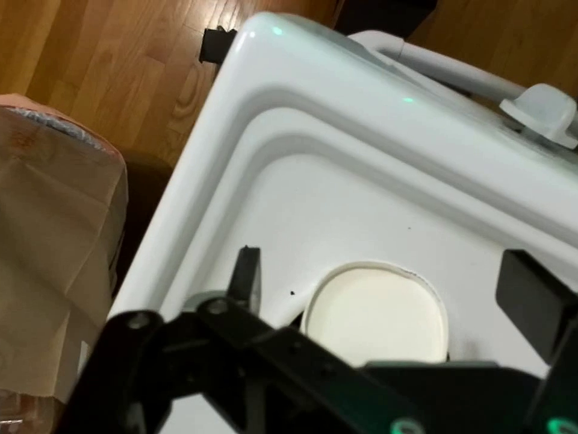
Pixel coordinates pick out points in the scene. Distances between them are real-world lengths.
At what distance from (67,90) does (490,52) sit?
110.0 cm

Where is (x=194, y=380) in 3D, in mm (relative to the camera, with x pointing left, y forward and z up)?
(25, 116, -43)

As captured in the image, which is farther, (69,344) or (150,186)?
(150,186)

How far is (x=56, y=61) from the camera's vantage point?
1106 mm

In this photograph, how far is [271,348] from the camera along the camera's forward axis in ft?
0.30

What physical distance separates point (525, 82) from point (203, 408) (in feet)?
4.14

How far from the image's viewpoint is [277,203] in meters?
0.23

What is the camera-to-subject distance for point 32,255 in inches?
15.53

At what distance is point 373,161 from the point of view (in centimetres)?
21.9

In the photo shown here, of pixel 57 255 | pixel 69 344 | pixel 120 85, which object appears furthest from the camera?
pixel 120 85

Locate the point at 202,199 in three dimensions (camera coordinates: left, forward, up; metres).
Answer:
(0.042, 0.214, 0.008)

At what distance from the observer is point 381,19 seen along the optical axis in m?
0.50

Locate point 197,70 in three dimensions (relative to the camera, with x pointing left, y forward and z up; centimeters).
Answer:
(22.9, 111.0, 36.5)

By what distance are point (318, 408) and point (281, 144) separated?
0.16 meters

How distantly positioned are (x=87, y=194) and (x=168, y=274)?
350 mm

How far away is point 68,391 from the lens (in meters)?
0.33

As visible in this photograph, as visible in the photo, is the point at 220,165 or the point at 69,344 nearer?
the point at 220,165

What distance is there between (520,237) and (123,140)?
1066mm

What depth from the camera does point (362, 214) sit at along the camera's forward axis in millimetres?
234

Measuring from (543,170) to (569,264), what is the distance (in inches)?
2.19

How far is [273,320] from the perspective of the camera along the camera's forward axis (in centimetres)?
23.8

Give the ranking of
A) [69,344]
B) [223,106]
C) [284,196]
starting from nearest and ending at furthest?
[223,106]
[284,196]
[69,344]

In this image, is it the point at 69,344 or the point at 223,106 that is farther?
the point at 69,344
